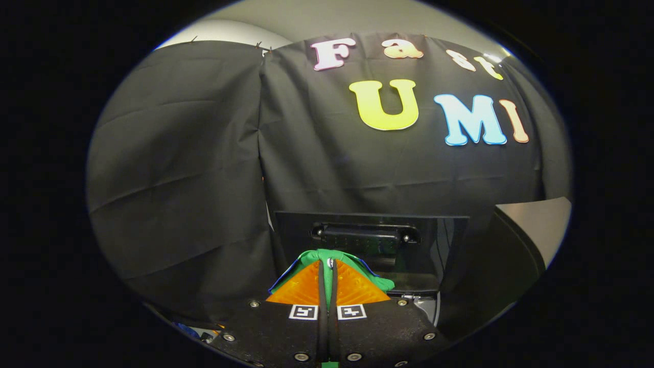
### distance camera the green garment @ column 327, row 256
146 mm

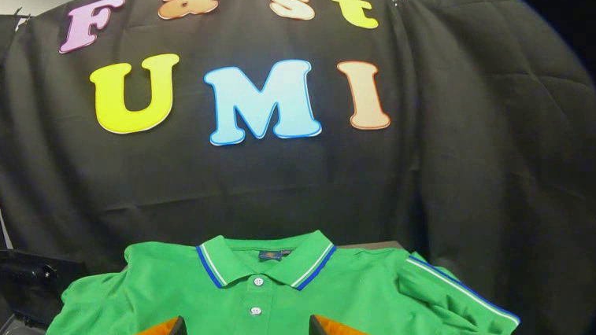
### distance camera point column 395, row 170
925 mm

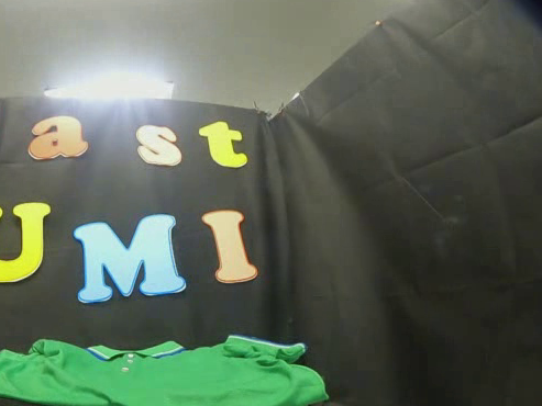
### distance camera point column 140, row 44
2403 mm

